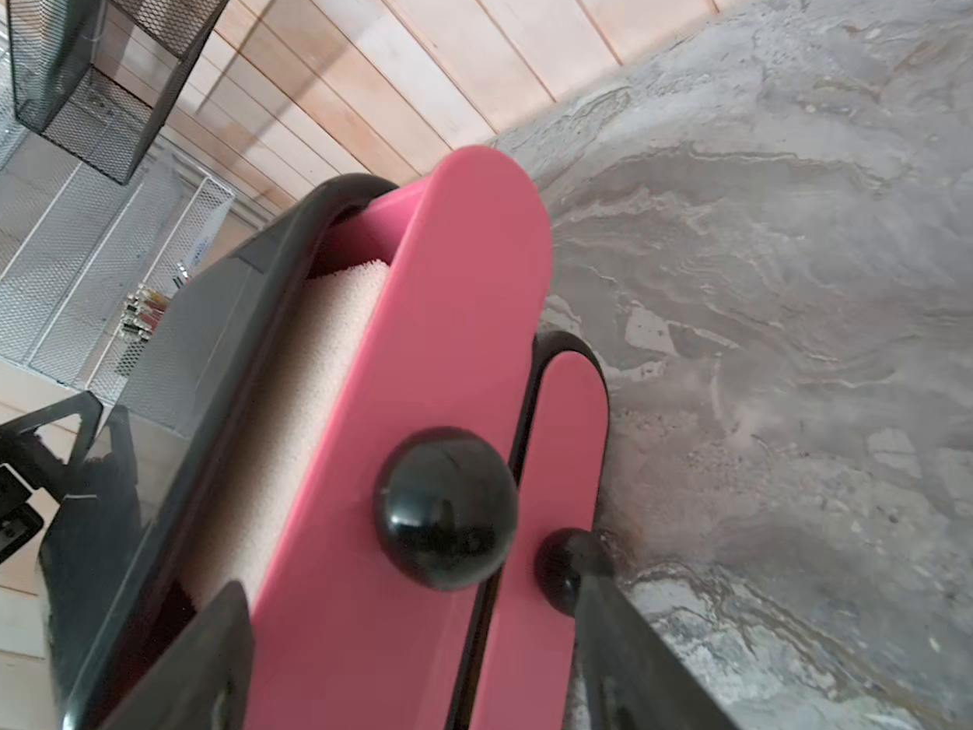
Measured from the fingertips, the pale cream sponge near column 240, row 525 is 0.067 m away.
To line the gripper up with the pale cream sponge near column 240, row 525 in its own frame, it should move 0.050 m to the left and 0.023 m down.
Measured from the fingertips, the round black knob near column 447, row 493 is 0.020 m away.
